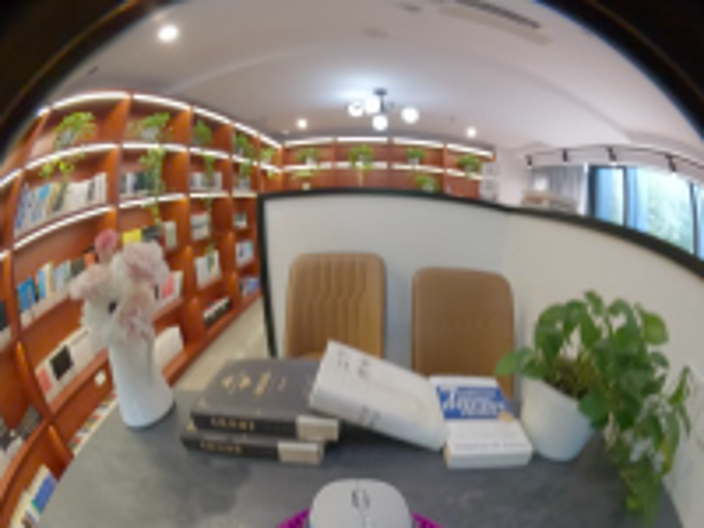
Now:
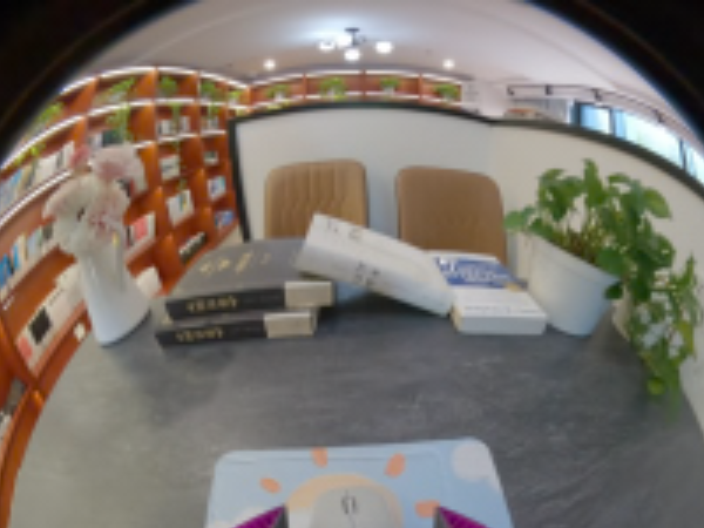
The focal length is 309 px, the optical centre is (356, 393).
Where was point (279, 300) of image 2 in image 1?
[291, 432]
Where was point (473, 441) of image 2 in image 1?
out of view
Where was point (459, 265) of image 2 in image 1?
[459, 393]
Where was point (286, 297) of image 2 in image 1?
[298, 429]
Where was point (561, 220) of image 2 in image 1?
[555, 355]
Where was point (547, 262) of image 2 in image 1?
[538, 397]
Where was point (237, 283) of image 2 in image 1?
[256, 408]
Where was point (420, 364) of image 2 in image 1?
[408, 499]
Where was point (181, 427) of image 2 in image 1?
out of view
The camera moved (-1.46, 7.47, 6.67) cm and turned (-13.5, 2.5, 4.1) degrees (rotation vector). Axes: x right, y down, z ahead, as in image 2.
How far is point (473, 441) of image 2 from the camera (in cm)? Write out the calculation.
In image 1: out of view, so can't triangulate
Depth: about 27.2 cm
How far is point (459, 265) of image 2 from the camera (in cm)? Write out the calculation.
In image 1: (459, 393)
Lens distortion: too large to triangulate
Depth: about 46.3 cm
